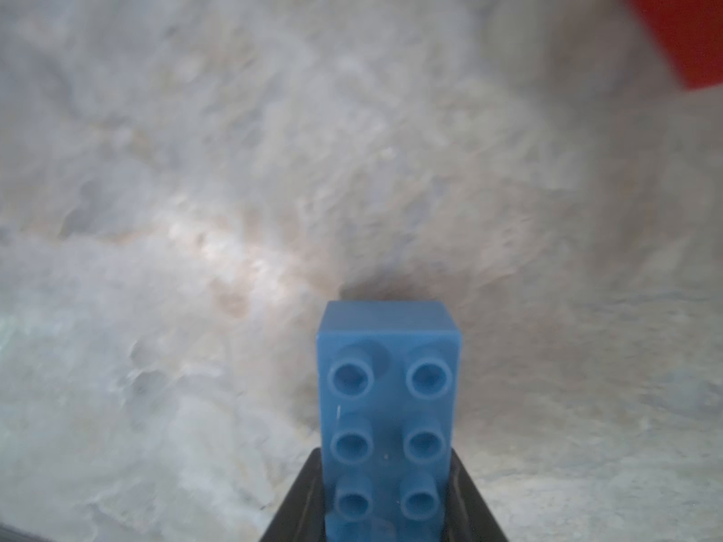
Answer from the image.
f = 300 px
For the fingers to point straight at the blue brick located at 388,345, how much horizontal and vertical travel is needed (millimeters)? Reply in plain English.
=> Jog 1 millimetre to the right and 46 millimetres up.
